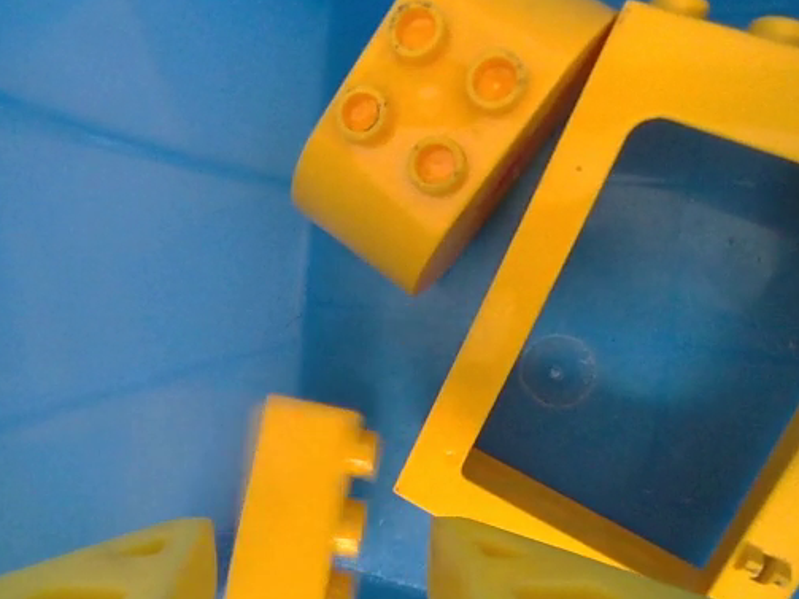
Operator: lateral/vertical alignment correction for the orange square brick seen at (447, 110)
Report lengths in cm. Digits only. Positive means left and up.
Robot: [-2.1, +5.8]
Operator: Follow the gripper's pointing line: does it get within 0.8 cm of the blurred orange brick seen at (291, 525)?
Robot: No.
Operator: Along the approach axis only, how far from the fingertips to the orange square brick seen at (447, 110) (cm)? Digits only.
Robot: 4.1
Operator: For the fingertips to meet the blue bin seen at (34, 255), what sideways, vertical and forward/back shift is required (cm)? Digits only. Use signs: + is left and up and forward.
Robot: [+4.0, +4.2, +1.3]
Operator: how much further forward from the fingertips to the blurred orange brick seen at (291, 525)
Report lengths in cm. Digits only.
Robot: 2.5
